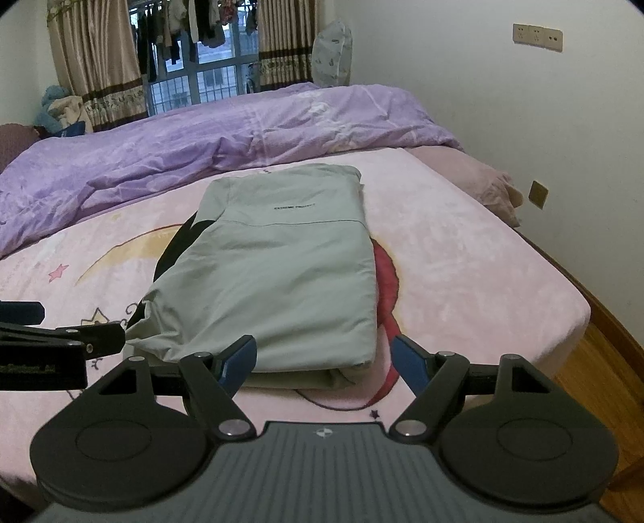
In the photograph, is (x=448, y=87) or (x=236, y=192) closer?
(x=236, y=192)

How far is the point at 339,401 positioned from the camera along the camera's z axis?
0.778ft

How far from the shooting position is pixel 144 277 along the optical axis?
36.9 centimetres

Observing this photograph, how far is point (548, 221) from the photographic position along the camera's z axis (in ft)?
3.149

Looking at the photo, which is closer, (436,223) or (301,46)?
(436,223)

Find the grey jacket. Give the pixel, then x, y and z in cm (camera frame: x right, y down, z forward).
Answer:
(282, 274), at (-3.9, 0.4, 28.8)

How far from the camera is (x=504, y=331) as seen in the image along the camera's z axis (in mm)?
280

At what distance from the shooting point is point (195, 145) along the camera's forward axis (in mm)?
638

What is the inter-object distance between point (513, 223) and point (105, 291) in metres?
0.872

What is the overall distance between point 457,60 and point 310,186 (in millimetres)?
1318

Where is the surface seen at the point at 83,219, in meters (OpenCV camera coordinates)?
(-0.580, -0.122, 0.548)

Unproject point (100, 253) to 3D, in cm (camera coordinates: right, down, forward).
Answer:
(-39.8, -3.0, 42.7)

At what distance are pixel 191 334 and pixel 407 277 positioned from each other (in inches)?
9.99

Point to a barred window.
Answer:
[201, 85]

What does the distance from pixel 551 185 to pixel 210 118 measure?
4.086 ft

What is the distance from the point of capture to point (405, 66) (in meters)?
1.489

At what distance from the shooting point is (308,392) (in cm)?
24.4

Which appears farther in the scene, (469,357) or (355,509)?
(469,357)

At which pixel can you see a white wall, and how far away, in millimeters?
(483, 101), 1071 millimeters

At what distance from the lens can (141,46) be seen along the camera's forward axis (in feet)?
6.554
